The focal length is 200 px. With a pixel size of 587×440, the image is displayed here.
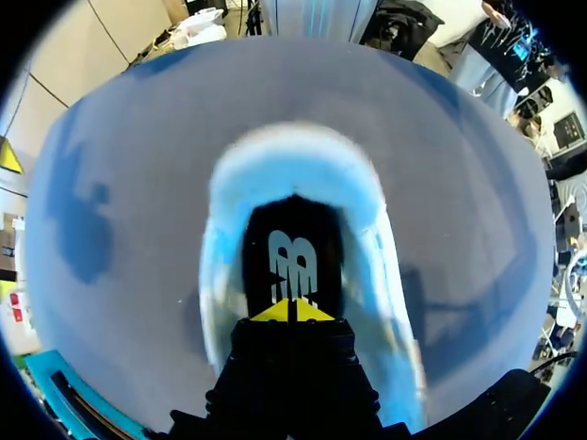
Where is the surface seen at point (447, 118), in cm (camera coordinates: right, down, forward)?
(21.1, -14.1, 18.6)

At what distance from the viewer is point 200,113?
0.577ft

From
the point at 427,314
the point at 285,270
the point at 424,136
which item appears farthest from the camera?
the point at 424,136

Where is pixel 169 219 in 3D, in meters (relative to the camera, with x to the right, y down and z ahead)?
(-0.115, -0.001, 0.159)

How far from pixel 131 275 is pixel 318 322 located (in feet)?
0.633

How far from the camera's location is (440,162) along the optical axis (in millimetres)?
173

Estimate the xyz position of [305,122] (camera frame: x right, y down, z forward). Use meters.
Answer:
(0.012, -0.094, 0.175)

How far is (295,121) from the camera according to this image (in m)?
0.175

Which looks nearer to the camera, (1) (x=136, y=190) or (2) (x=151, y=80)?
(1) (x=136, y=190)

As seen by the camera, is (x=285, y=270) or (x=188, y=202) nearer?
(x=285, y=270)

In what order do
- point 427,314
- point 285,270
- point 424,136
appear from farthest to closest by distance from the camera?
1. point 424,136
2. point 427,314
3. point 285,270

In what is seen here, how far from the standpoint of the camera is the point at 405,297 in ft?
0.500

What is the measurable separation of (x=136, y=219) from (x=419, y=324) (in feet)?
1.001

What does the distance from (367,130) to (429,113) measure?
0.363ft

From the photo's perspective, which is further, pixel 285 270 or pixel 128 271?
pixel 128 271

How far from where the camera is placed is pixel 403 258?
15.7 centimetres

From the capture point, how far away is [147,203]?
6.32 inches

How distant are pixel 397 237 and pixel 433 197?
2.57 inches

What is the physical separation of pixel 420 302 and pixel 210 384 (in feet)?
0.734

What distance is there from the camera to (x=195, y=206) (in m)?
0.161

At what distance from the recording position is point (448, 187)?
169 mm

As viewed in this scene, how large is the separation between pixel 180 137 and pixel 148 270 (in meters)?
0.139

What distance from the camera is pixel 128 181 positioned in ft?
0.537
